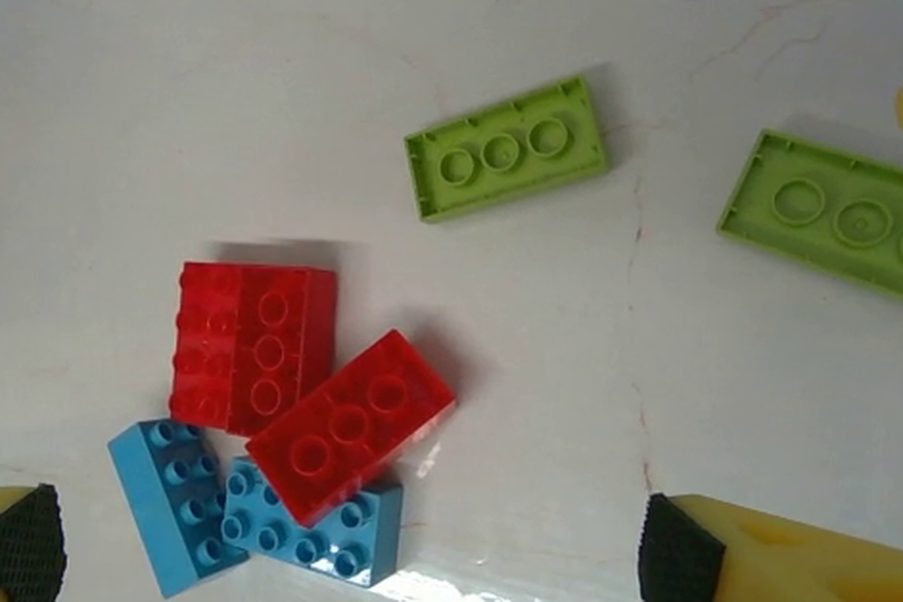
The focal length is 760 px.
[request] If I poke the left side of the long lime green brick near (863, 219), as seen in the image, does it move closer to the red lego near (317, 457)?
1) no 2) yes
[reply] 1
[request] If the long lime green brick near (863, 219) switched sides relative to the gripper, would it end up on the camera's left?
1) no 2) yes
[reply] 2
